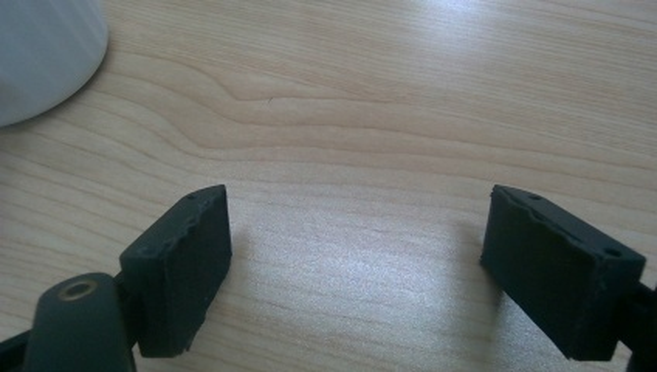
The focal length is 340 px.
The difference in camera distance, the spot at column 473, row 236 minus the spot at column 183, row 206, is 3.1 cm.
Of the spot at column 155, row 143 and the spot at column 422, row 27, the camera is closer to the spot at column 155, row 143.
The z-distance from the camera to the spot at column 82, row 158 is 12.2 cm.
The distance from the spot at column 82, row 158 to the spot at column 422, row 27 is 15.1 cm.
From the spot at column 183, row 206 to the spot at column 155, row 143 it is 6.0 cm.
